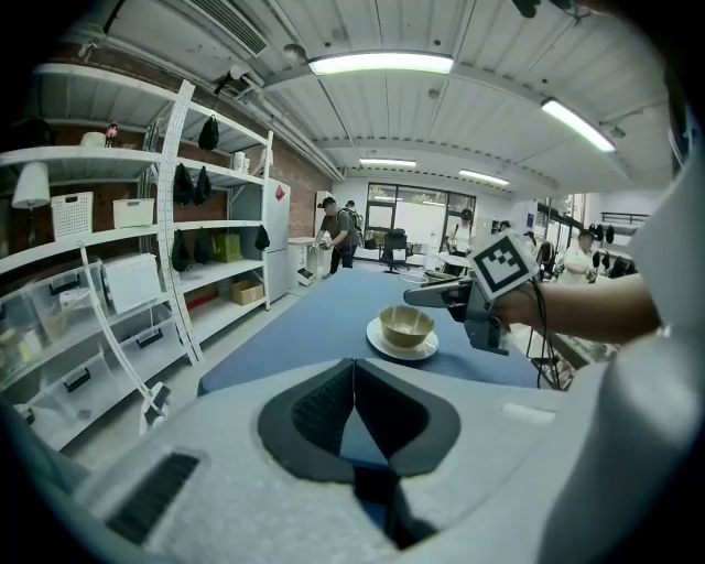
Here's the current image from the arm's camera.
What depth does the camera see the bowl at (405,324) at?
35.0 centimeters
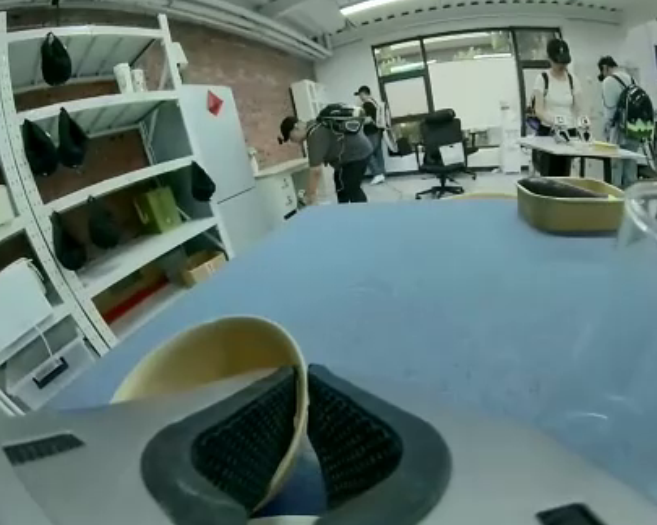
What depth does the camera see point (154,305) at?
144.1 centimeters
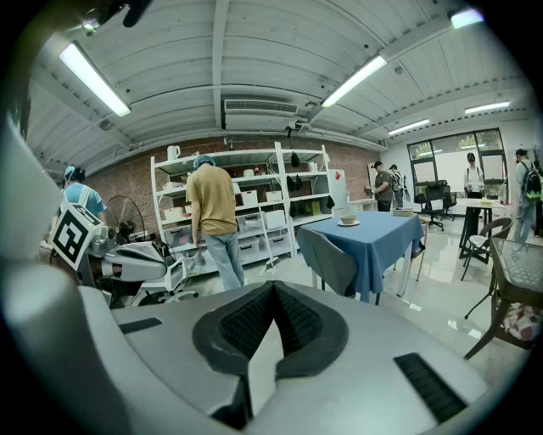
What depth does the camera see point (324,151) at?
227.5 centimeters
